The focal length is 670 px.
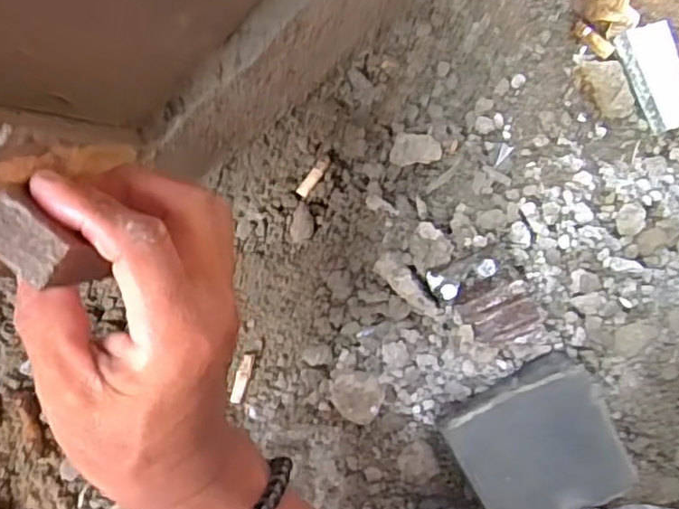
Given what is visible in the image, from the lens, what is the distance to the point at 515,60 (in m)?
0.431

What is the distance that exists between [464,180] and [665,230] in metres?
0.126

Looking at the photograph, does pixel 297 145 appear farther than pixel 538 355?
Yes

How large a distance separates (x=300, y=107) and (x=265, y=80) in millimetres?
68

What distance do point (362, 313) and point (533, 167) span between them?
0.463 ft

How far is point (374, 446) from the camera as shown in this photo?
407 millimetres

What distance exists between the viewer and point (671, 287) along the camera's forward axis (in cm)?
40.7

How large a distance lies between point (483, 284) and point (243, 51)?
0.186 meters

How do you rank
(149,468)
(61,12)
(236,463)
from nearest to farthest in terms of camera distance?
(61,12) < (149,468) < (236,463)

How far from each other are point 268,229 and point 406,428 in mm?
155

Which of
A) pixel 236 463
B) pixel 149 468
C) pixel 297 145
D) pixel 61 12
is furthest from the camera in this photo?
pixel 297 145

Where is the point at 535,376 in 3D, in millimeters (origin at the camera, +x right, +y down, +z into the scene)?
(111, 69, 377)

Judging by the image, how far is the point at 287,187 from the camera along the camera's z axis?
0.448 metres

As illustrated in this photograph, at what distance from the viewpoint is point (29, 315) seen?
0.804 ft

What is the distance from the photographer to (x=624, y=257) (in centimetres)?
39.6

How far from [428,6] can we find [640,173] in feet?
0.578

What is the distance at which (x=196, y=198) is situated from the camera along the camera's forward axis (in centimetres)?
25.4

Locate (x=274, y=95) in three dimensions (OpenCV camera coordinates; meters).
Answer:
(-0.040, -0.098, 0.410)

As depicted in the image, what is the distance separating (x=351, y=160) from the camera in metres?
0.443

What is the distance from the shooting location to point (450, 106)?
0.437 m

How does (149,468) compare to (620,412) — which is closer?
(149,468)

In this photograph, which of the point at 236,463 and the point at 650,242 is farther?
the point at 650,242

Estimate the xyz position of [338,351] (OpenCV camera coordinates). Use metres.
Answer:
(0.000, 0.059, 0.416)
